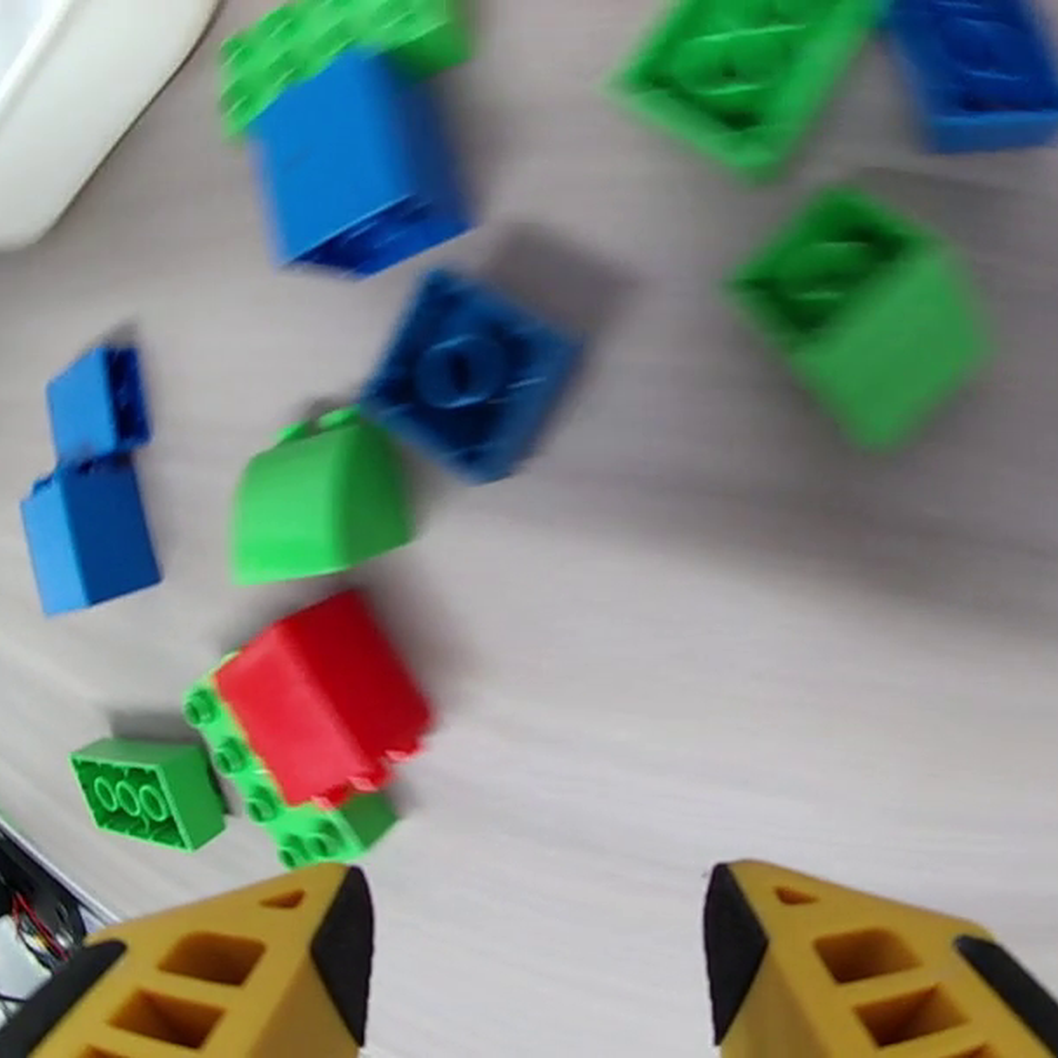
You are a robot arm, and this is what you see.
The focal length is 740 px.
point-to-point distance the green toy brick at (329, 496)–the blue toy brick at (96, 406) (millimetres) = 104
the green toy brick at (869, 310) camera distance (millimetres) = 100
